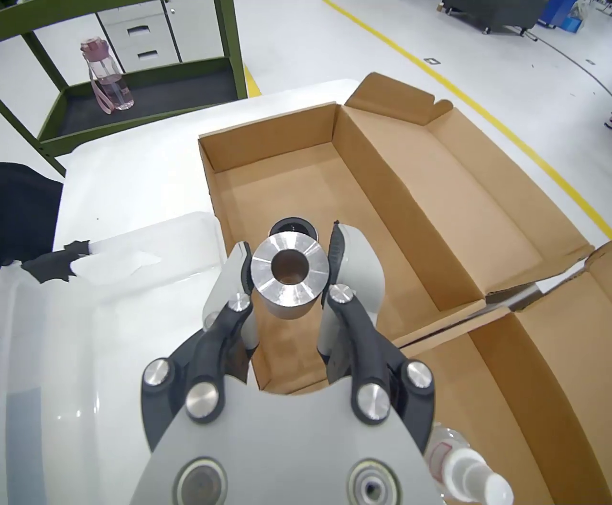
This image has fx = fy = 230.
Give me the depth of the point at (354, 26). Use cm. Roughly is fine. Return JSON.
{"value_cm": 206}

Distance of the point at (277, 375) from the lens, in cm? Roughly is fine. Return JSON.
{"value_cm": 23}

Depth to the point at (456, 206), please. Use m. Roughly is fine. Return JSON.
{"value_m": 0.27}

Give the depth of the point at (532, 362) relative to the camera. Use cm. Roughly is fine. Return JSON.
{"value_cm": 18}

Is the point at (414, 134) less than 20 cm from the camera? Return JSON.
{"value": false}

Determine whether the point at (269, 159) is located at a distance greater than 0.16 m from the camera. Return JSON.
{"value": true}

